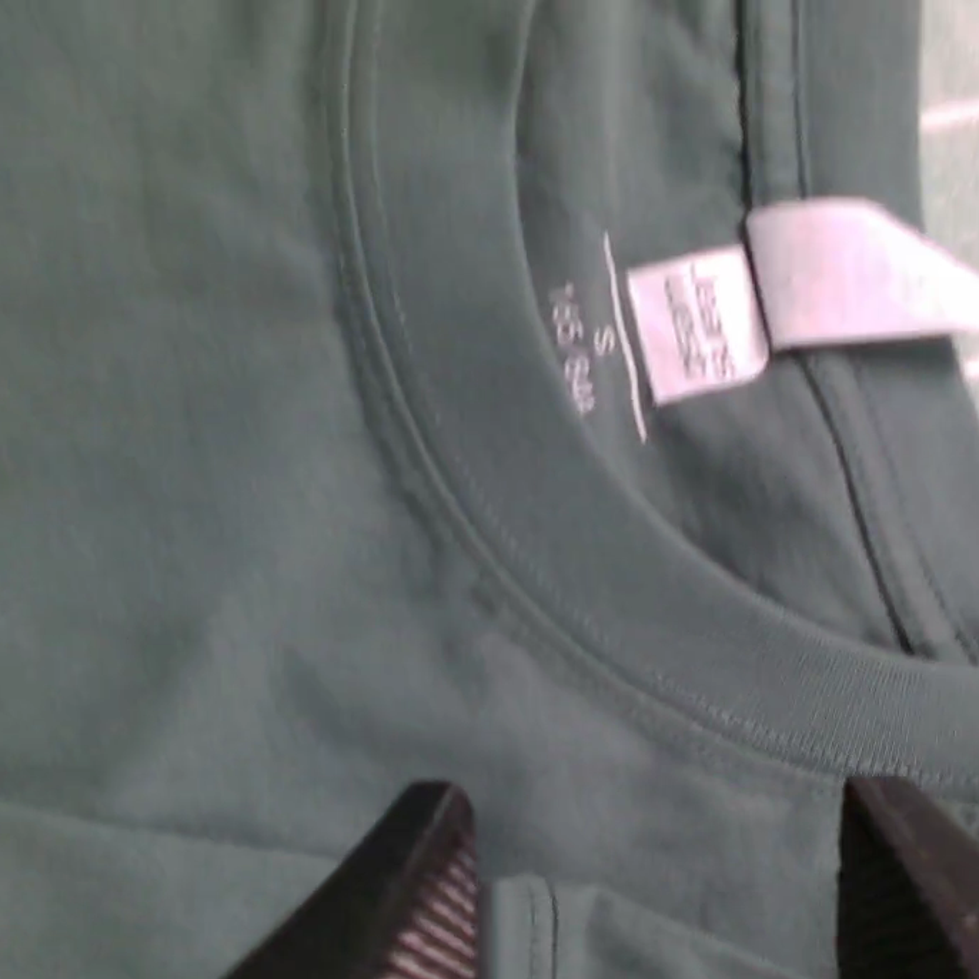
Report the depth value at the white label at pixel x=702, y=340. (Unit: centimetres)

Looks like 20.2 cm.

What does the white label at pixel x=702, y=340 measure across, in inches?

Around 0.8 in, I'd say.

